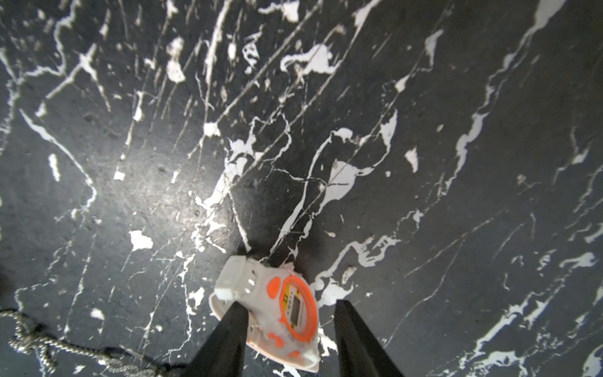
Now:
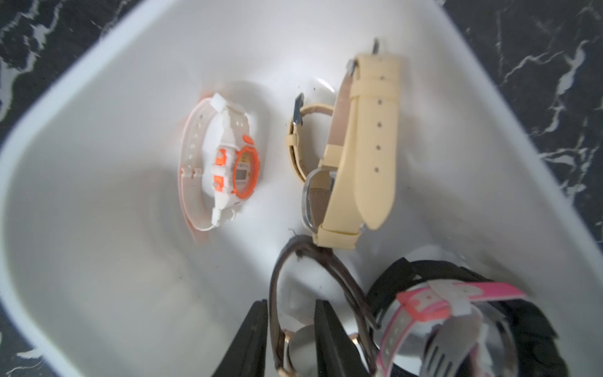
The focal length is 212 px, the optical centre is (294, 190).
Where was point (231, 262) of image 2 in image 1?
out of view
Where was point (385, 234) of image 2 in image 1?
out of view
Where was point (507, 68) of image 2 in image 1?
out of view
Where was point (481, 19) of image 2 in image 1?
out of view
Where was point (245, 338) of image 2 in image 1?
on the gripper
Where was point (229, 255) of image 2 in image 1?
out of view
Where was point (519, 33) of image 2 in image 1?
out of view
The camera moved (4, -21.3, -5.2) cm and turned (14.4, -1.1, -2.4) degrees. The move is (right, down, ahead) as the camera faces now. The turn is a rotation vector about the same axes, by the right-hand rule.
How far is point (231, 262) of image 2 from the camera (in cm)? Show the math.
In image 1: out of view, so can't triangulate
Depth ≈ 13.5 cm
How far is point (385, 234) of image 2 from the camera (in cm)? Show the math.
In image 1: out of view, so can't triangulate
Depth ≈ 13.7 cm
